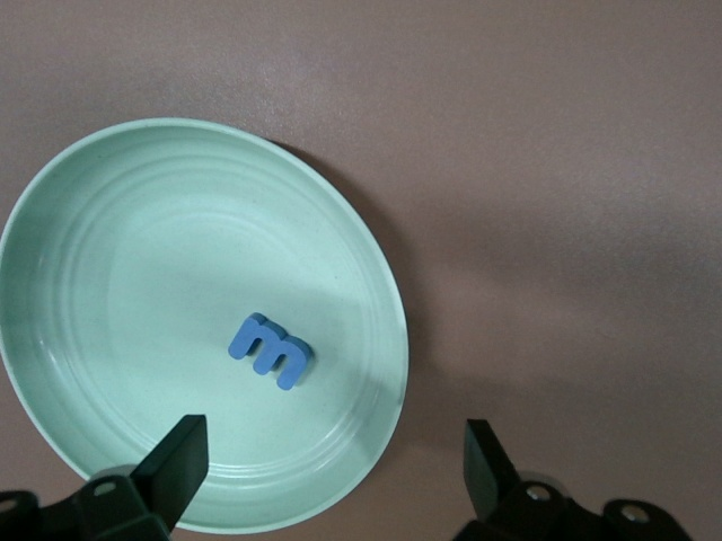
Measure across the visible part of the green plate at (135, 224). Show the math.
Actual span ≈ 19.5 cm
Edges: (7, 223), (397, 422)
Apparent span = √((397 - 7)² + (422 - 223)²) = 438 px
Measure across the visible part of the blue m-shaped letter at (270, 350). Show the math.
Actual span ≈ 3.7 cm
Edges: (238, 330), (304, 372)
Apparent span = √((304 - 238)² + (372 - 330)²) = 78 px
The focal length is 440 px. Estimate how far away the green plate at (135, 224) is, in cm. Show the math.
Depth = focal length · actual span / apparent span = 440 · 19.5 / 438 = 19.6 cm
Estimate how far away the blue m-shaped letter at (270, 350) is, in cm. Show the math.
Depth = focal length · actual span / apparent span = 440 · 3.7 / 78 = 20.9 cm
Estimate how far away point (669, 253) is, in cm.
18.6
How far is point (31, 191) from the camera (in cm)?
19.0
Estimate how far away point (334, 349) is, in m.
0.211
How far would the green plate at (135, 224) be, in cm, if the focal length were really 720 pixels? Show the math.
Depth = focal length · actual span / apparent span = 720 · 19.5 / 438 = 32.1 cm
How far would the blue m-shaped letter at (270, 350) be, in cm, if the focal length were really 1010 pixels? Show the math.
Depth = focal length · actual span / apparent span = 1010 · 3.7 / 78 = 47.9 cm
